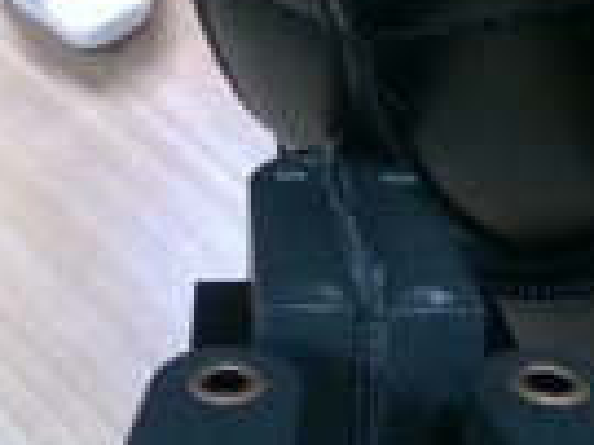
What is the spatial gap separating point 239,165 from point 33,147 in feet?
0.266

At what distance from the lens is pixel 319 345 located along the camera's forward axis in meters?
0.083

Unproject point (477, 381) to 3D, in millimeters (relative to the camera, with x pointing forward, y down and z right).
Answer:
(76, 12, 14)

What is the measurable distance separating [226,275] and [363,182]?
0.190 m

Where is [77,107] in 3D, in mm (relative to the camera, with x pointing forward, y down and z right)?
(350, -43, -82)

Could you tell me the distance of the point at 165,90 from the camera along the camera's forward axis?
344 mm

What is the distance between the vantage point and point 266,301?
8.3 cm

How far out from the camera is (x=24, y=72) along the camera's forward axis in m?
0.365

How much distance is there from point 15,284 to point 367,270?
0.247 m

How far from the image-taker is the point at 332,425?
0.085 m

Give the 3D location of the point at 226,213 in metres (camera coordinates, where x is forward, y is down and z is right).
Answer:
(0.310, -0.003, -0.023)

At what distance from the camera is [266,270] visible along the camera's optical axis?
8.8 centimetres

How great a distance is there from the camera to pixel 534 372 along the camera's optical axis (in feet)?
0.254

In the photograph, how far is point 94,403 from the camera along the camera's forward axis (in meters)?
0.285

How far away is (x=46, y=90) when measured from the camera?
0.358m

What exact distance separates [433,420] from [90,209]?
254mm
